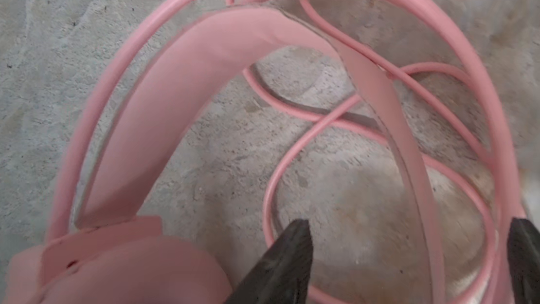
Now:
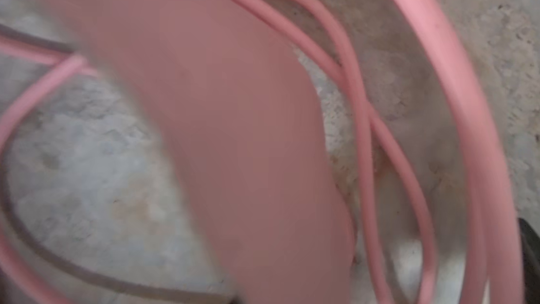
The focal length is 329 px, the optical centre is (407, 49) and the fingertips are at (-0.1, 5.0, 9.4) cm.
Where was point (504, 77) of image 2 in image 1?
out of view
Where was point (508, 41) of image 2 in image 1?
out of view
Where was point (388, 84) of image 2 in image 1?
[511, 123]
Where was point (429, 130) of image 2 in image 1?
out of view
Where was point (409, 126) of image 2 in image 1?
[527, 152]
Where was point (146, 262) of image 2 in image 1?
[352, 257]
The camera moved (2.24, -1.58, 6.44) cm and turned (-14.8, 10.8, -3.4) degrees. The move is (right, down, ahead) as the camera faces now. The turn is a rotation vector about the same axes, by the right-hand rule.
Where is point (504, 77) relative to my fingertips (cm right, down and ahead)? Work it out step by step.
Match in image 1: out of view, so can't triangulate
Estimated depth ~ 9.1 cm
Right of the camera = (x - centre x) * depth / focal length = (504 - 407) * 9.1 / 329 = 2.7 cm
Down from the camera = (y - centre y) * depth / focal length = (77 - 49) * 9.1 / 329 = 0.8 cm
Offset = (right, down, depth) - fingertips = (2.7, 0.8, 9.1) - (-0.1, 5.0, 9.4) = (2.8, -4.2, -0.3) cm
Would closing now pinch that exact spot? no
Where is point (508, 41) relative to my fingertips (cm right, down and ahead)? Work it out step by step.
Match in image 1: out of view, so can't triangulate
Estimated depth ~ 8.9 cm
Right of the camera = (x - centre x) * depth / focal length = (508 - 407) * 8.9 / 329 = 2.7 cm
Down from the camera = (y - centre y) * depth / focal length = (41 - 49) * 8.9 / 329 = -0.2 cm
Offset = (right, down, depth) - fingertips = (2.7, -0.2, 8.9) - (-0.1, 5.0, 9.4) = (2.8, -5.2, -0.5) cm
Would closing now pinch that exact spot? no
